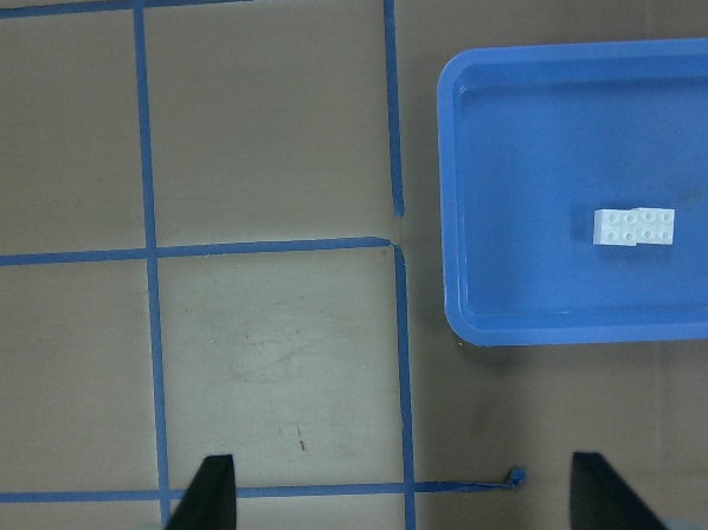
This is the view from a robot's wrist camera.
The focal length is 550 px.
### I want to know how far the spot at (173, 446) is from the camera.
54.6 centimeters

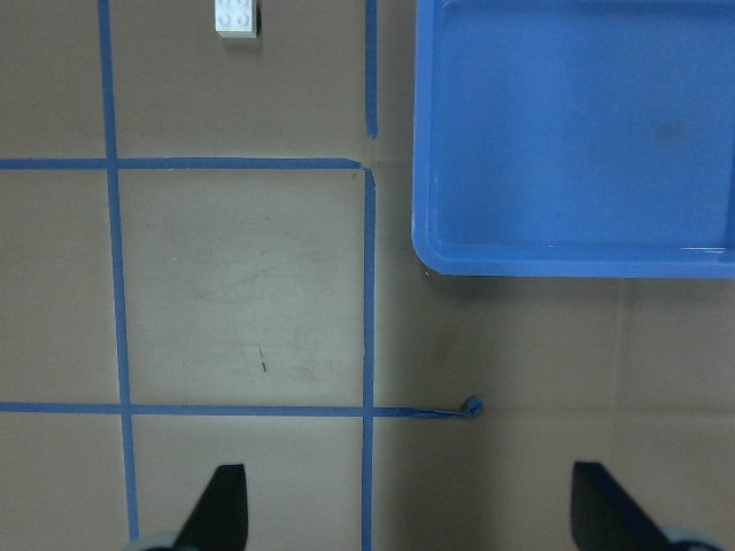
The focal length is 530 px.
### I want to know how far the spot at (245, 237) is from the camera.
50.7 centimeters

